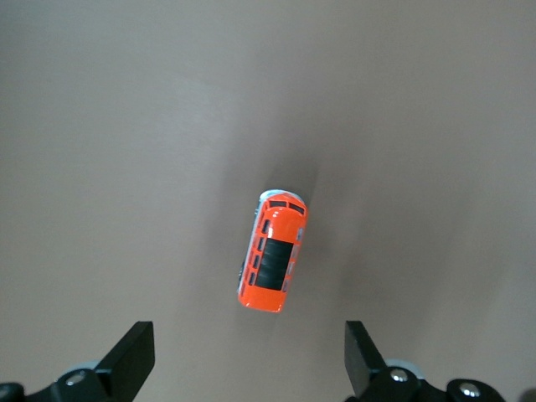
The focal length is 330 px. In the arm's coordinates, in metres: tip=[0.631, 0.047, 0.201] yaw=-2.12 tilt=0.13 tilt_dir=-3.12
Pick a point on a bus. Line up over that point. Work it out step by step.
Bus: pixel (275, 261)
Where the gripper would land: (248, 224)
Offset right in the image: about 0.025 m
Offset up in the image: about -0.025 m
Image right, in the arm's axes = (cos(yaw), sin(yaw)) = (cos(-2.12), sin(-2.12)) = (-0.522, -0.853)
Image up, in the arm's axes = (-sin(yaw), cos(yaw)) = (0.853, -0.522)
Move = offset right * image right + offset up * image up = 0.025 * (-0.522, -0.853) + (-0.025) * (0.853, -0.522) = (-0.034, -0.008) m
Goal = tip + move = (0.631, 0.047) + (-0.034, -0.008) = (0.597, 0.039) m
Length of the move = sqrt((-0.034)^2 + (-0.008)^2) = 0.035 m
Lined up before moving (within 0.02 m)? 0.035 >= 0.02, so no
